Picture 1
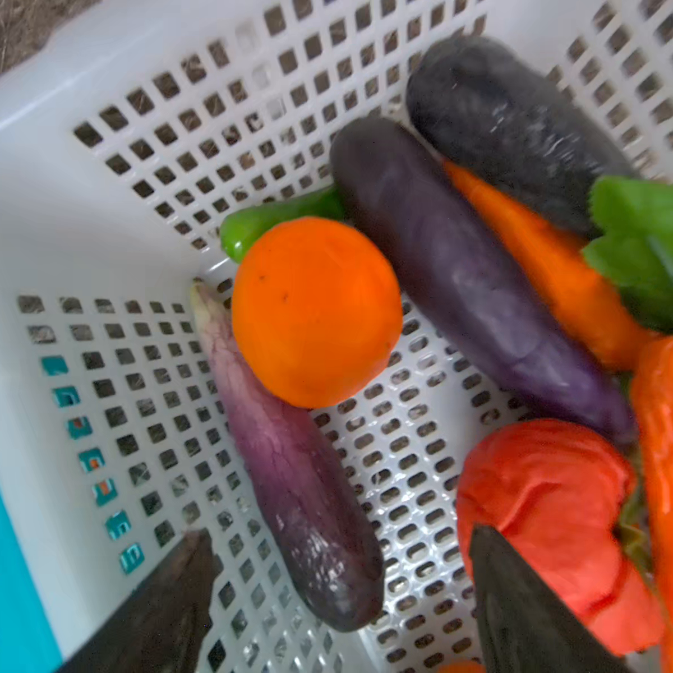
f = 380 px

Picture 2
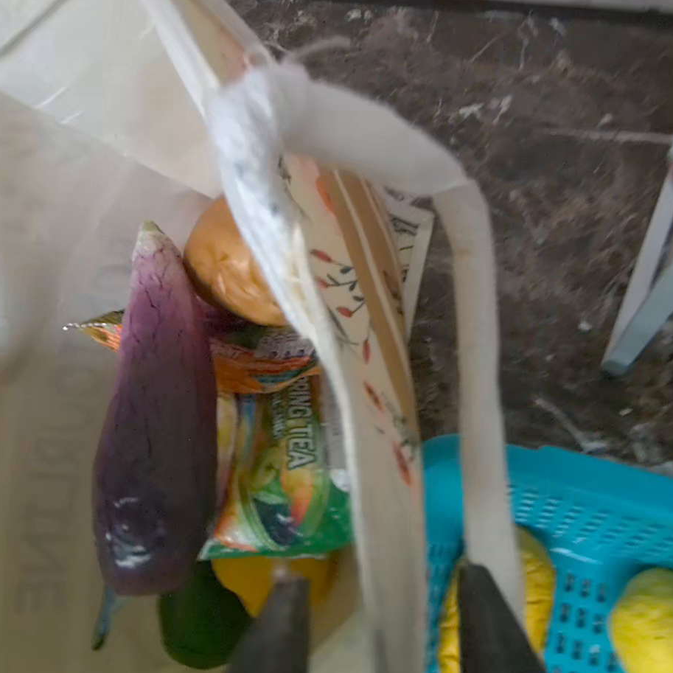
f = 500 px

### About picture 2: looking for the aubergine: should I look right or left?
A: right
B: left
B

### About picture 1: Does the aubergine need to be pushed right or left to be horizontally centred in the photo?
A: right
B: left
B

